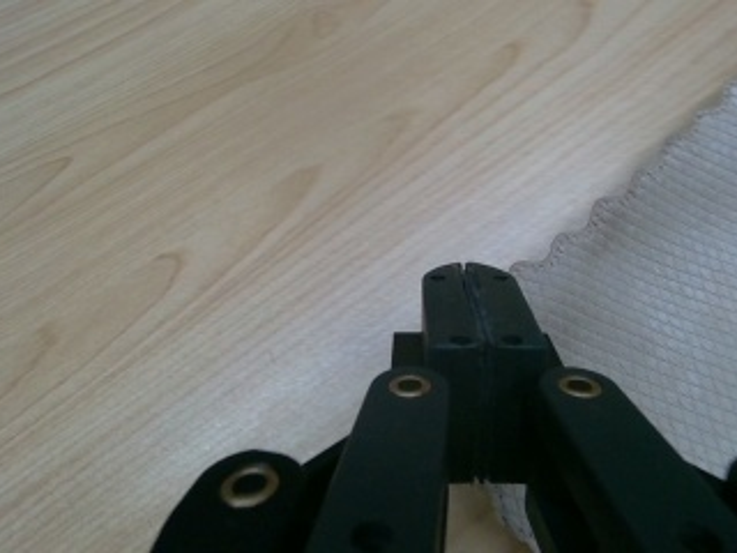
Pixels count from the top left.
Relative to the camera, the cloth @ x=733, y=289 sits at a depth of 4.1 inches.
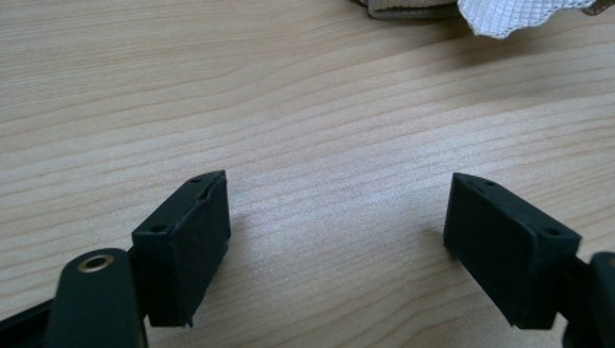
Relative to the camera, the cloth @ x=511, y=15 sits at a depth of 4.9 inches.
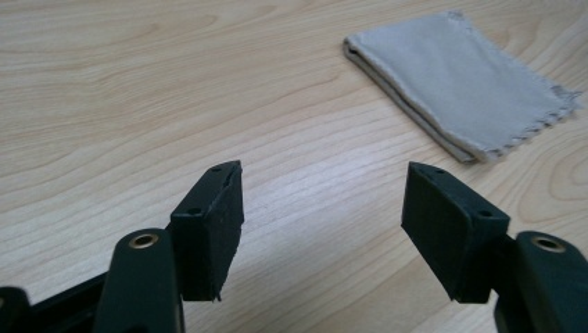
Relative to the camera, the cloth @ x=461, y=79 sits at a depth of 8.5 inches.
